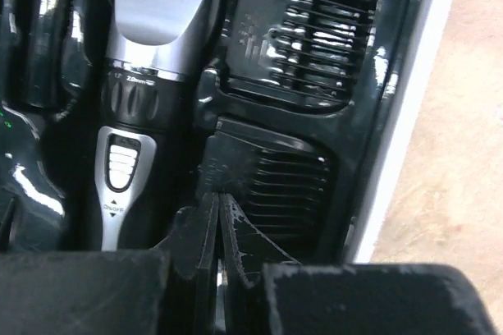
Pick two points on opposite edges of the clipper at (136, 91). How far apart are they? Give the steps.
Actual size ≈ 3.6 cm
Opposite edges: (104, 87), (191, 99)
Apparent size = sqrt((191 - 104)^2 + (99 - 87)^2) = 88 px
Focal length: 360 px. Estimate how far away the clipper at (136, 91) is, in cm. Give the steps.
Depth = focal length * actual size / apparent size = 360 * 3.6 / 88 = 14.7 cm
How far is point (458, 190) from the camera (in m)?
0.185
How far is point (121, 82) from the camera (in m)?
0.144
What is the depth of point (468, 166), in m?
0.183
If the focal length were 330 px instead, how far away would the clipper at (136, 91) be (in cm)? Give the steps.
Depth = focal length * actual size / apparent size = 330 * 3.6 / 88 = 13.5 cm
